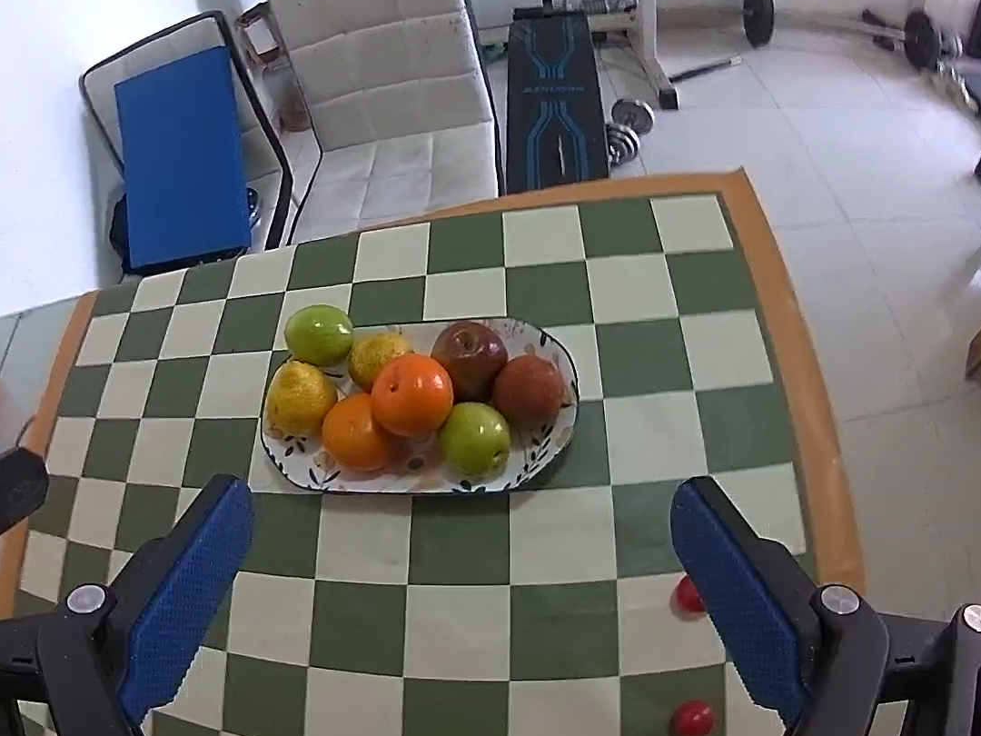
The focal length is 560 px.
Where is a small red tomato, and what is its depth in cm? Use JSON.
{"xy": [693, 720], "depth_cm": 29.1}
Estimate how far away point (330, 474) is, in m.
0.450
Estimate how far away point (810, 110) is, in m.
1.624
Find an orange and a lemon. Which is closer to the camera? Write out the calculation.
Orange: at (411, 388), depth ≈ 39.5 cm
Lemon: at (300, 392), depth ≈ 44.0 cm
Compare the depths: 39.5 < 44.0
Closer: orange
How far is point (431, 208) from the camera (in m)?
1.043
